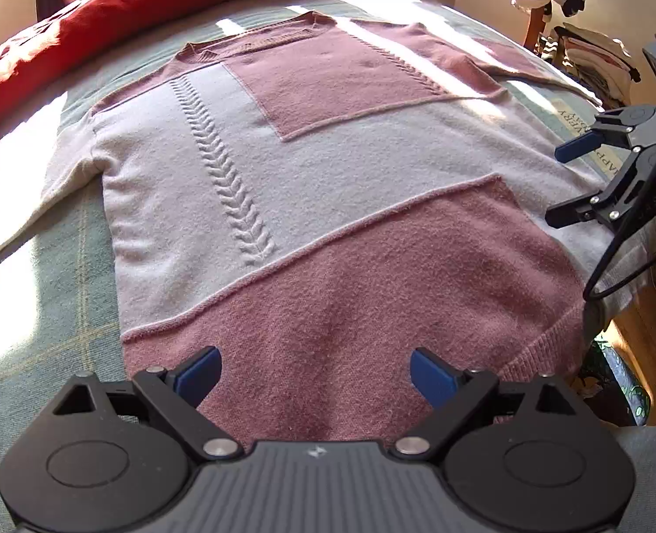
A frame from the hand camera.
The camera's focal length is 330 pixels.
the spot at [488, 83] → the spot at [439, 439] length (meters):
0.395
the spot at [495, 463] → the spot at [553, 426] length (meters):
0.022
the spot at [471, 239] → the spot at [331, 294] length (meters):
0.100
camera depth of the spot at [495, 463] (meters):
0.050
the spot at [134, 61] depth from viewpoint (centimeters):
38.6
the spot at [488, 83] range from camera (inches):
12.2
